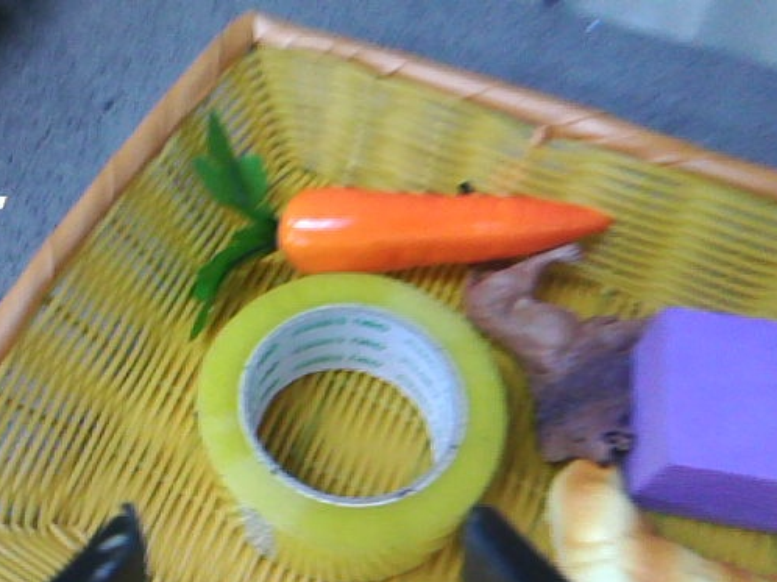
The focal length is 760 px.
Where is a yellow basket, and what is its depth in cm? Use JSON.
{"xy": [61, 420], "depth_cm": 30.0}
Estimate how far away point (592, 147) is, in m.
0.323
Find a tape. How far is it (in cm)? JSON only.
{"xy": [376, 326], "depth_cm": 30.2}
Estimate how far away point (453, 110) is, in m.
0.340
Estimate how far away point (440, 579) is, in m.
0.293
